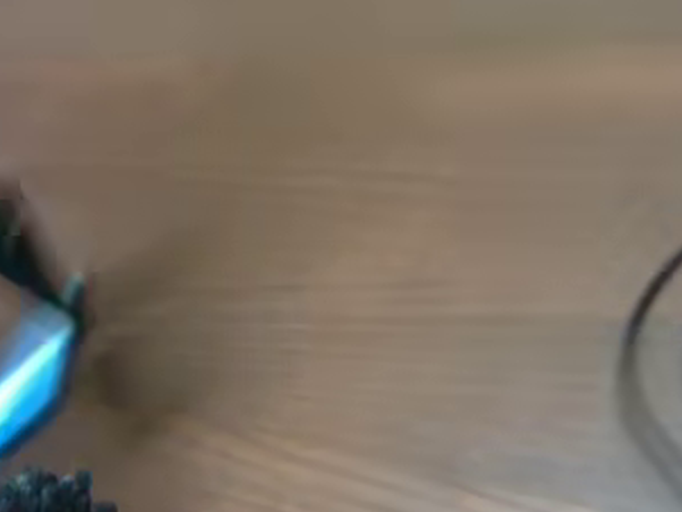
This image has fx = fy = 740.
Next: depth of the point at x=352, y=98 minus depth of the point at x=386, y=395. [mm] 198 millimeters
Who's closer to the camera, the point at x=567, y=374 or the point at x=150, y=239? the point at x=567, y=374
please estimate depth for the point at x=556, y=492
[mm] 352 millimeters
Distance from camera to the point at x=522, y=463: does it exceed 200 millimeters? yes
